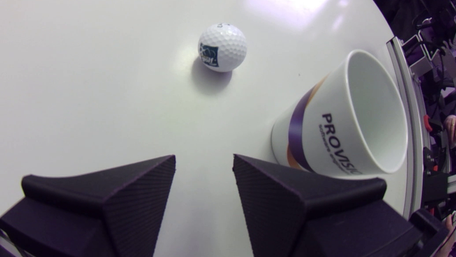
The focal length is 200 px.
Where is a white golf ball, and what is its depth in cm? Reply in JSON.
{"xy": [222, 44], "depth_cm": 14.9}
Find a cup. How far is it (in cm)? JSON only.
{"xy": [339, 137], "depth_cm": 8.8}
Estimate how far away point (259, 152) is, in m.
0.17
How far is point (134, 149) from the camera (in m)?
0.15
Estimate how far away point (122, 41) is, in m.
0.18
